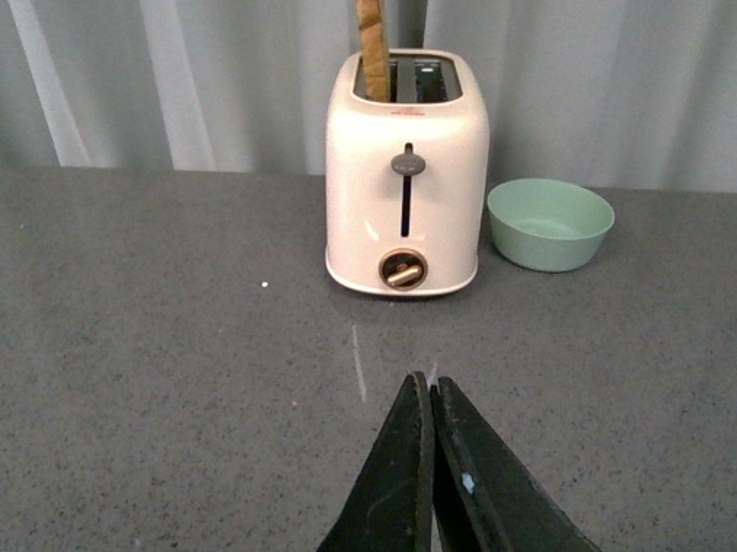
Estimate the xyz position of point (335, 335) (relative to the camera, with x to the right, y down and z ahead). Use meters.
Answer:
(-0.026, 0.048, 0.472)

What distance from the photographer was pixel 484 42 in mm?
630

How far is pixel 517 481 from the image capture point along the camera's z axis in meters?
0.072

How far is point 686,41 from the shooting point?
61.3cm

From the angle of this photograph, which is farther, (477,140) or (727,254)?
(727,254)

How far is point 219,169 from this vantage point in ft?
2.408

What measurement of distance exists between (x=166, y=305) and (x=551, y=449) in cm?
33.4

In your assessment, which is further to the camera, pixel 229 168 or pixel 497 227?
pixel 229 168

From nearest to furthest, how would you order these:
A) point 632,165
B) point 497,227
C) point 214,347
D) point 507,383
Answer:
point 507,383 → point 214,347 → point 497,227 → point 632,165

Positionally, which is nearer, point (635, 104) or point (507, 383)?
point (507, 383)

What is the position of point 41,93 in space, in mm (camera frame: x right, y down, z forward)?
(-384, -214, 678)

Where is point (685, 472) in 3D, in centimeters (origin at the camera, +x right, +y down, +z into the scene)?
(19.9, 12.4, 36.2)

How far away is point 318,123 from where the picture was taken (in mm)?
687

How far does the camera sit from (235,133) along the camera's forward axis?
27.81 inches

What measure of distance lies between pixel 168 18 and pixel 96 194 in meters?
0.224

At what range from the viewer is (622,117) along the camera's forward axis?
26.16 inches

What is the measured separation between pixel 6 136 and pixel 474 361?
66.8cm

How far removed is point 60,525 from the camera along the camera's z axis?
331 mm

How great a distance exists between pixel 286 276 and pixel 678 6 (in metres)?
0.490

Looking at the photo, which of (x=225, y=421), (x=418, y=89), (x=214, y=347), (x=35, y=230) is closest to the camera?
(x=225, y=421)

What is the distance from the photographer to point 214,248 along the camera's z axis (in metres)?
0.587

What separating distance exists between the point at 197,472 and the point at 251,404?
0.206 feet

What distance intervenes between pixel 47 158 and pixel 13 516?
560mm
